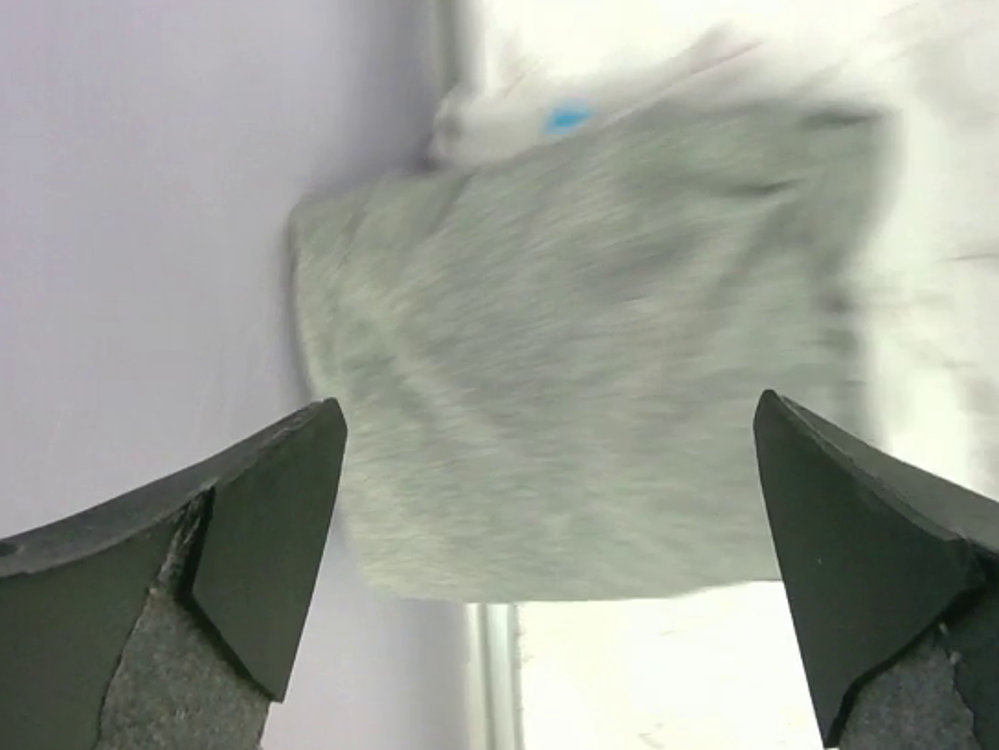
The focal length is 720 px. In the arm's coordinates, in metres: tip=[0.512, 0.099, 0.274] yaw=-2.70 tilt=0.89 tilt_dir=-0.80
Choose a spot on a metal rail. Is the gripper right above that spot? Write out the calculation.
Metal rail: at (491, 681)
Where the gripper would land: (713, 342)
Offset right in the picture ≈ -0.151 m
Offset up in the picture ≈ -0.230 m
Picture right, in the arm's axes = (cos(yaw), sin(yaw)) = (cos(-2.70), sin(-2.70)) = (-0.904, -0.427)
Picture up, in the arm's axes = (-sin(yaw), cos(yaw)) = (0.427, -0.904)
Move = offset right × picture right + offset up × picture up = -0.151 × (-0.904, -0.427) + (-0.230) × (0.427, -0.904) = (0.038, 0.272) m
New position = tip + move = (0.512, 0.099) + (0.038, 0.272) = (0.550, 0.371) m
Length of the move = √(0.038² + 0.272²) = 0.275 m
Lined up (within 0.02 m)? 0.275 ≥ 0.02, so no
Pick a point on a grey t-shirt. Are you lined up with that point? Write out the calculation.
Grey t-shirt: at (581, 322)
Where the gripper would land: (713, 342)
Offset right in the picture ≈ -0.063 m
Offset up in the picture ≈ 0.010 m
Picture right, in the arm's axes = (cos(yaw), sin(yaw)) = (cos(-2.70), sin(-2.70)) = (-0.904, -0.427)
Picture up, in the arm's axes = (-sin(yaw), cos(yaw)) = (0.427, -0.904)
Move = offset right × picture right + offset up × picture up = -0.063 × (-0.904, -0.427) + 0.010 × (0.427, -0.904) = (0.061, 0.018) m
New position = tip + move = (0.512, 0.099) + (0.061, 0.018) = (0.573, 0.117) m
Length of the move = √(0.061² + 0.018²) = 0.064 m
Lined up (within 0.02 m)? 0.064 ≥ 0.02, so no
